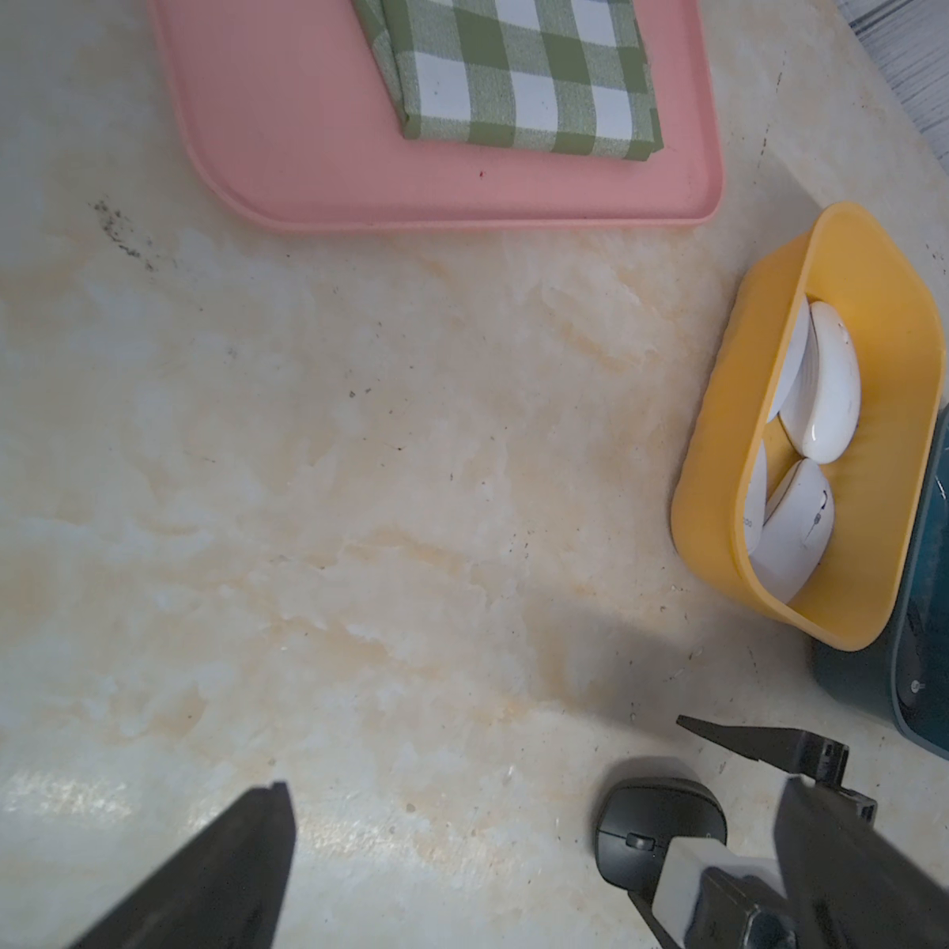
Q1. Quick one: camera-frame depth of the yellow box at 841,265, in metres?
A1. The depth is 0.350m.

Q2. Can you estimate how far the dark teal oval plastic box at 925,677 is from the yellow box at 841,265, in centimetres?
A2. Around 33.0cm, point to point.

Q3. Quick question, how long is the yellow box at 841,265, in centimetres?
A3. 24.2cm, roughly.

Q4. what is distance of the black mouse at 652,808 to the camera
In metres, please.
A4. About 0.306m.

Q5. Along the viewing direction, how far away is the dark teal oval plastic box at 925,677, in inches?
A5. It's about 17.7in away.

